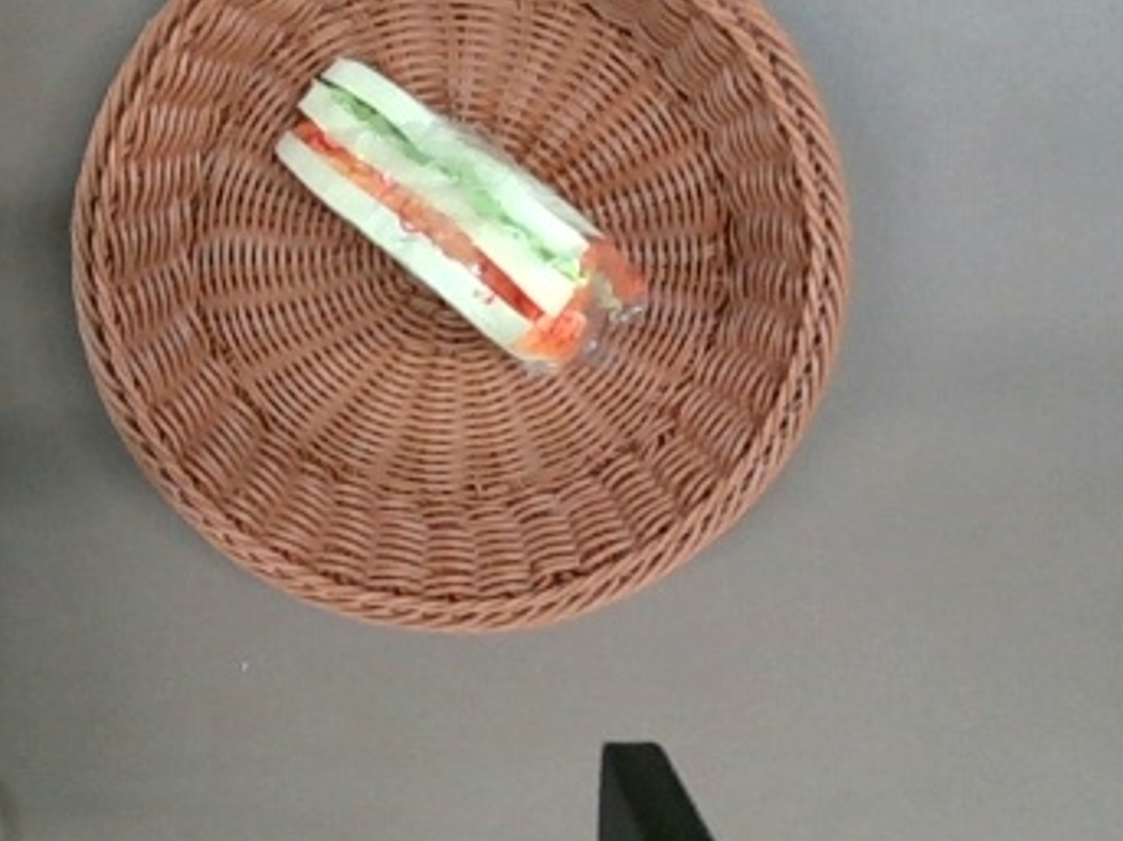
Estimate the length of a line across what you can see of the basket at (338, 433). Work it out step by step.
True size ≈ 29.1 cm
Edge pixels: (76, 250), (846, 250)
Apparent size = 846 − 76 = 770 px
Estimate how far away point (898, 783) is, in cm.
58.8
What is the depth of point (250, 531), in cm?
50.9
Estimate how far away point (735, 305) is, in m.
0.517
